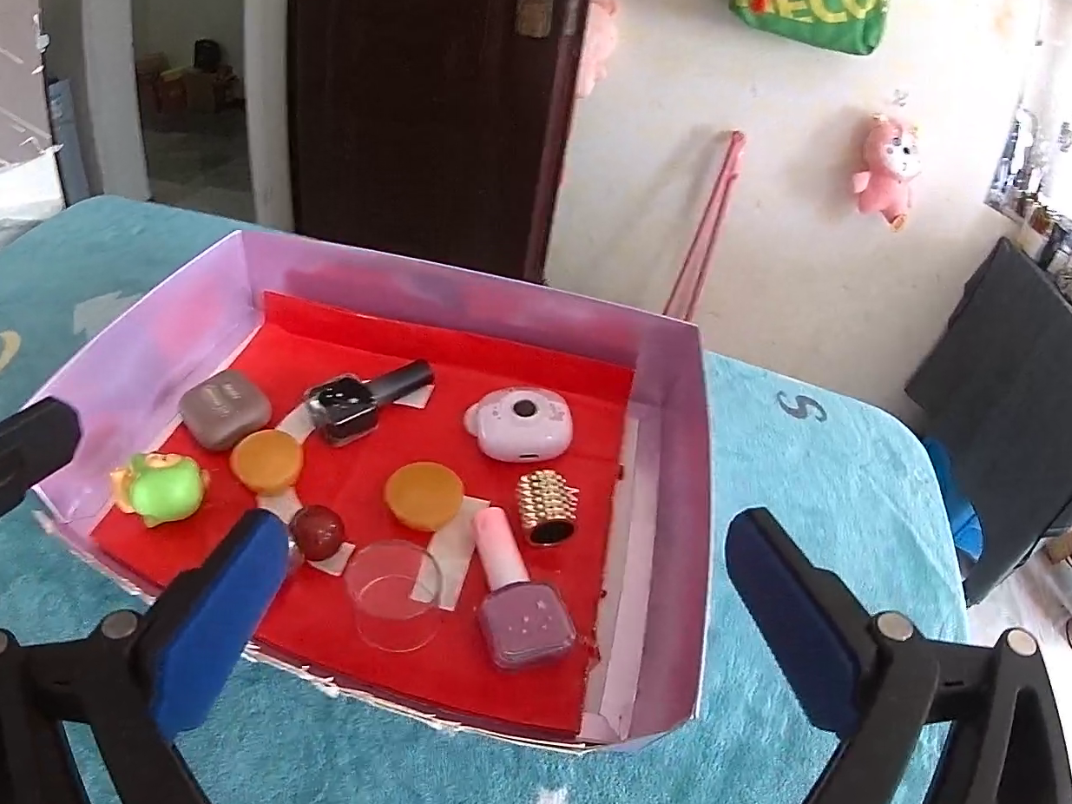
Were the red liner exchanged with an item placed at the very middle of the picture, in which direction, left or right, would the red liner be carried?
right
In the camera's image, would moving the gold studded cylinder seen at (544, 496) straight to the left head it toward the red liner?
yes
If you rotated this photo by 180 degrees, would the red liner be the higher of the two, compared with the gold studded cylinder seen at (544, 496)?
no
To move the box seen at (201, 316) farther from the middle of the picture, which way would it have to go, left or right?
left
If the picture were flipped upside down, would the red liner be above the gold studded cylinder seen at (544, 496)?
no
